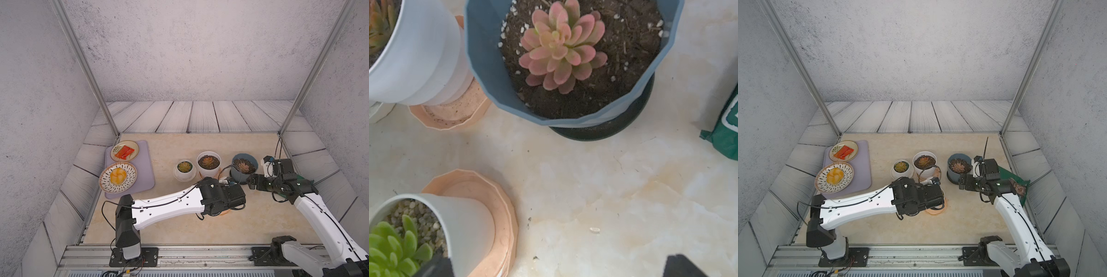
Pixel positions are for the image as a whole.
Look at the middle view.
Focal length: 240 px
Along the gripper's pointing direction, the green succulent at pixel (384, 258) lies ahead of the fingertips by 4.9 centimetres.
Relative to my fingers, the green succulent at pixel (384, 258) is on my left.
